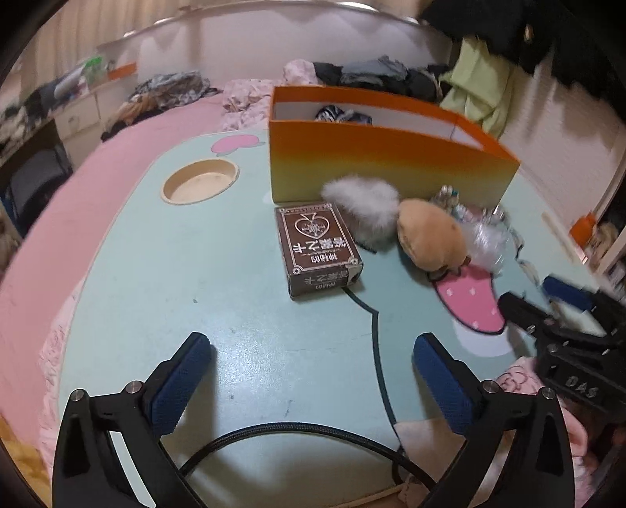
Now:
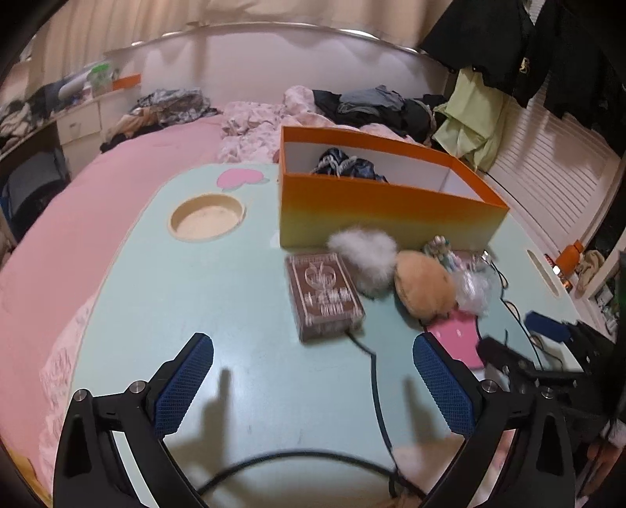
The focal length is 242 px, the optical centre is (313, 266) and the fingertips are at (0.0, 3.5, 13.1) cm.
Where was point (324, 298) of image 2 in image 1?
[315, 248]
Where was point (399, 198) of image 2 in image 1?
[399, 145]
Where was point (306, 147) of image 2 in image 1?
[300, 105]
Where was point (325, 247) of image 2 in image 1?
[320, 199]
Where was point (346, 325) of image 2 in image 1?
[342, 277]
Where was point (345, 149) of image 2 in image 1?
[342, 105]
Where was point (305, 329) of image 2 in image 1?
[293, 279]
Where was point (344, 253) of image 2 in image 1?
[339, 201]
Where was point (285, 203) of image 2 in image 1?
[274, 152]
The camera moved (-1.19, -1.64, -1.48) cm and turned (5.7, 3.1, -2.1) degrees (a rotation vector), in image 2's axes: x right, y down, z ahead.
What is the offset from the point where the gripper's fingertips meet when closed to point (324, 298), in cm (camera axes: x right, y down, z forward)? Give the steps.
Same point in image 1: (315, 248)
Lens distortion: small
With the camera's turn undone = (315, 248) rotated by (-5.7, -3.1, 2.1) degrees = (302, 272)
Parallax in y = 272 - 298 = -26 px
Pixels from centre = 272 - 266 = 6 px
Depth = (focal length × move down - pixels from centre × move ahead) / parallax = (242 × (-1.64) - 6 × (-1.48)) / (-26) = (-396.88 - (-8.88)) / (-26) = -388 / (-26) = 14.9 cm
Right of the camera = (x - centre x) × depth / focal length = (324 - 313) × 14.9 / 242 = 0.7 cm
Down from the camera = (y - centre y) × depth / focal length = (298 - 266) × 14.9 / 242 = 2.0 cm
From the fingertips = (right, down, depth) - fingertips = (0.7, 2.0, 14.9) - (0.0, 3.5, 13.1) = (0.7, -1.5, 1.8) cm
Is that point where the fingertips would close? no
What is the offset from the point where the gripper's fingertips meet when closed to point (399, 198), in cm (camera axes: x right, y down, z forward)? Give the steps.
Same point in image 1: (399, 145)
Lens distortion: too large to triangulate
Estimated depth ≈ 16.9 cm
Right of the camera ≈ 6.5 cm
Down from the camera ≈ -5.1 cm
From the fingertips = (right, down, depth) - fingertips = (6.5, -5.1, 16.9) - (0.0, 3.5, 13.1) = (6.5, -8.6, 3.8) cm
Is that point where the fingertips would close? no
